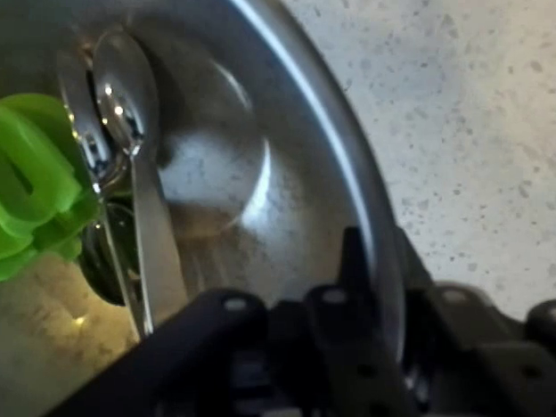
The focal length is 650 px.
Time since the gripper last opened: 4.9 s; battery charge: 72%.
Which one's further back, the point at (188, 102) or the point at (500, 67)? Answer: the point at (500, 67)
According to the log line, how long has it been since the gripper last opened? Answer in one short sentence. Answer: It has been 4.9 s since the gripper last opened.
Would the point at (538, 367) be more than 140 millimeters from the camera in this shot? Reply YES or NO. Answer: NO
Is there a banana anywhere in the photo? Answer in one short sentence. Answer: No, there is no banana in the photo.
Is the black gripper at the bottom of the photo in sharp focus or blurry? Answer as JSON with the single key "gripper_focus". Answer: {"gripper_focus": "blurry"}
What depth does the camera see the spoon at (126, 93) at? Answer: 176 millimeters
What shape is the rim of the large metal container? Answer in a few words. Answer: Curved, like a circle
